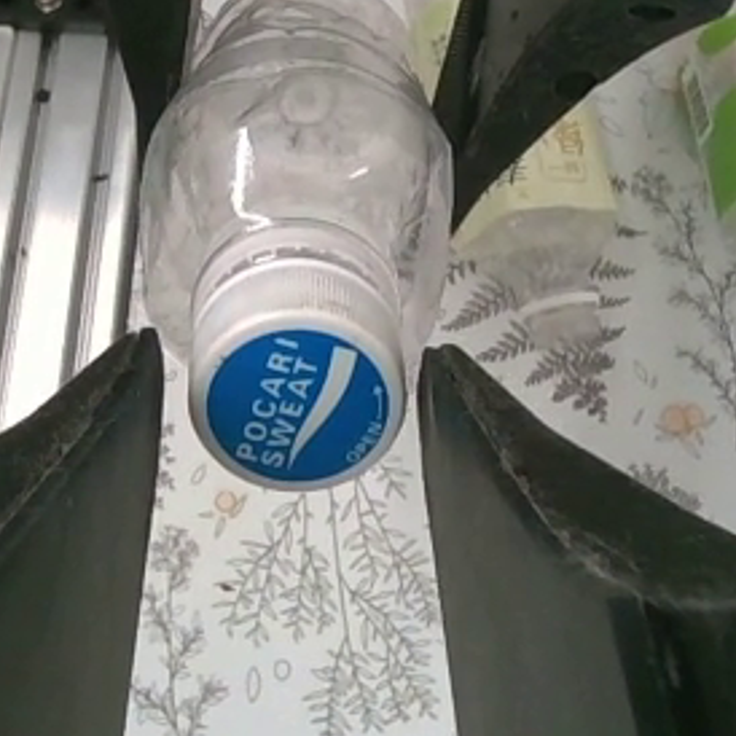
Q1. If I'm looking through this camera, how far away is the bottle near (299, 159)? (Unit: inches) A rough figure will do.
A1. The depth is 7in.

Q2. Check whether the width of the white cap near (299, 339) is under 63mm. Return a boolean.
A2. True

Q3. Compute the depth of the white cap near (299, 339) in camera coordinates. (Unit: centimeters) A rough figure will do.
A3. It's 14cm away.

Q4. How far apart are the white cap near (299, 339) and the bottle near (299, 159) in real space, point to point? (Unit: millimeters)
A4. I get 42mm.

